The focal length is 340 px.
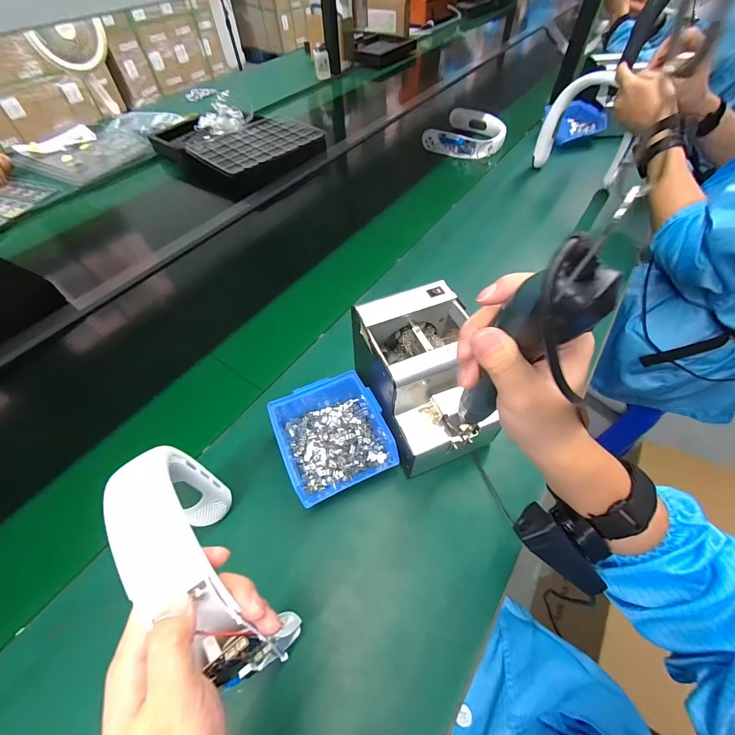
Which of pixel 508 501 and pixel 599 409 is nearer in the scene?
pixel 508 501

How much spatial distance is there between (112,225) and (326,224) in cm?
92.6

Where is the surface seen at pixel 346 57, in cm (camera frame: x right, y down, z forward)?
(-9.2, -136.1, 149.5)

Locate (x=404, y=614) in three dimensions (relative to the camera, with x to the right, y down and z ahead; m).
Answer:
(0.038, 0.253, 0.348)

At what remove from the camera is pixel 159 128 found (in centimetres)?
103.4

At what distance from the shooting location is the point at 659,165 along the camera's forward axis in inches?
25.74

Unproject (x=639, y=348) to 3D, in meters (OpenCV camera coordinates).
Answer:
(0.605, -0.042, 0.757)

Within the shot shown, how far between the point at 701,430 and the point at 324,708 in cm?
161.9

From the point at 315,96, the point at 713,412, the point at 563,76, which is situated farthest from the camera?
the point at 315,96

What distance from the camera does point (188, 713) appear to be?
6.52 inches

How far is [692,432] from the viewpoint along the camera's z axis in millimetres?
1303

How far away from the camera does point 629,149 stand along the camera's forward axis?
2.508 feet

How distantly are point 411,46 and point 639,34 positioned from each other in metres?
1.31

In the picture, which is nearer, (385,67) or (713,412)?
(713,412)

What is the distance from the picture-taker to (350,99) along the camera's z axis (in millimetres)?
1626

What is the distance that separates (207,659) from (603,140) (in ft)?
4.72

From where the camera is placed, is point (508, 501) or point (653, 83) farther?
point (653, 83)

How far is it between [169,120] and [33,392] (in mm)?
1100

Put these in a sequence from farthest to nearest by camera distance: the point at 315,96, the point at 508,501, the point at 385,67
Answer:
the point at 385,67
the point at 315,96
the point at 508,501

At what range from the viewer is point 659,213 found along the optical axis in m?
0.66

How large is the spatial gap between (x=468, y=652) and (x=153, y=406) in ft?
1.70

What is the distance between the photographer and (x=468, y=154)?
3.252ft

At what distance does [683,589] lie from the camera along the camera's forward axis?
246 millimetres
